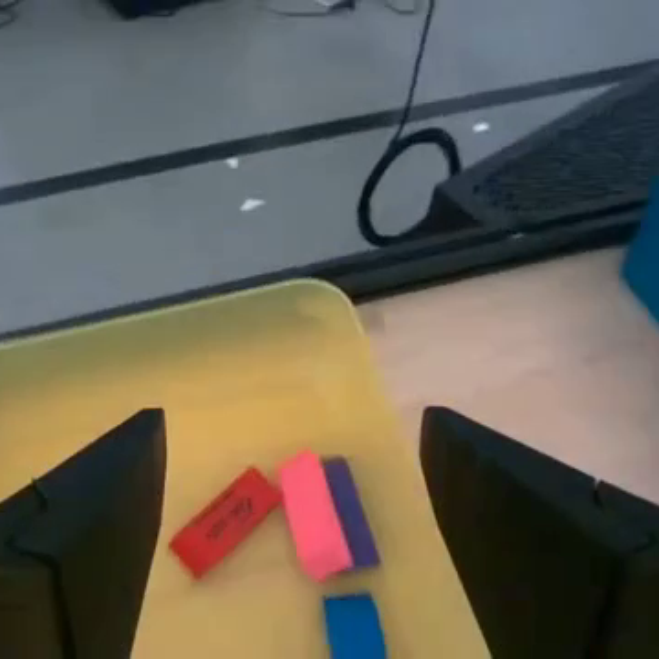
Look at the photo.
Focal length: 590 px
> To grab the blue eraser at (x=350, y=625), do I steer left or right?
right
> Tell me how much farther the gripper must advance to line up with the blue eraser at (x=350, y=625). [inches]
3.0
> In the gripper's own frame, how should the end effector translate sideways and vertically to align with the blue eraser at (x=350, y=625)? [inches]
right 1.2, down 4.9
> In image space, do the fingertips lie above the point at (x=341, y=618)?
yes
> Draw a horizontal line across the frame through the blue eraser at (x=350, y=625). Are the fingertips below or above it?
above
